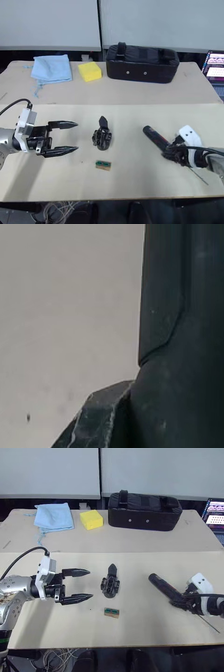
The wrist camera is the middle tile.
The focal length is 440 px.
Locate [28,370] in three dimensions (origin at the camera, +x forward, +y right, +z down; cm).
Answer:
(12.0, -2.1, 0.9)

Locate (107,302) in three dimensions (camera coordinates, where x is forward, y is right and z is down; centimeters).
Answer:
(11.8, -0.1, -0.9)

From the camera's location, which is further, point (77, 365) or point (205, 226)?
point (77, 365)

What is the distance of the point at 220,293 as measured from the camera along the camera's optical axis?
76 mm

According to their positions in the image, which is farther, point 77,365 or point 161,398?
point 77,365

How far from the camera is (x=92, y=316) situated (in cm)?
11.8

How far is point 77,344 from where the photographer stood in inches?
4.63

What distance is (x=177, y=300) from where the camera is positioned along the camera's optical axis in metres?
0.080

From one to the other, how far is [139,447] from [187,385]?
0.014 m

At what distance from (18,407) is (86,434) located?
47 mm

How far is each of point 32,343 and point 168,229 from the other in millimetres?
52

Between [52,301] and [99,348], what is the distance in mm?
19

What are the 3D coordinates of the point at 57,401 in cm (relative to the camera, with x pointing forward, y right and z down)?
(11.5, -1.3, 1.7)

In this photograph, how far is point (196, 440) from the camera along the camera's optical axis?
0.070 m

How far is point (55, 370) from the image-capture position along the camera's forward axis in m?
0.117

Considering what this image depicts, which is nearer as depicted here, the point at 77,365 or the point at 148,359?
the point at 148,359

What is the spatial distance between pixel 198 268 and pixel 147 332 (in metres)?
0.015

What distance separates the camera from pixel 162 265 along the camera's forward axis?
0.086 metres

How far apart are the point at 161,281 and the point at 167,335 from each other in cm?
1.2

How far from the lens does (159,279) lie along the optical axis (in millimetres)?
86

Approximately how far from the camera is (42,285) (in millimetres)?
125
